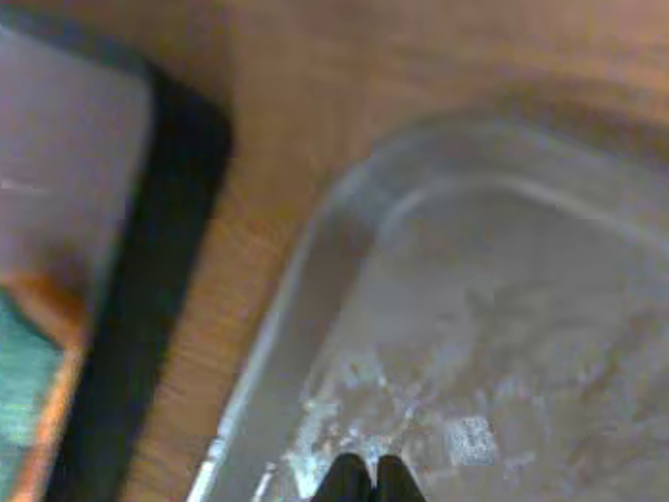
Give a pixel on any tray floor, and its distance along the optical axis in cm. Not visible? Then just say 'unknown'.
(660, 414), 14.1 centimeters

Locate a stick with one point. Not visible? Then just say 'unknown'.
unknown

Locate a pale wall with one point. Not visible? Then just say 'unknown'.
unknown

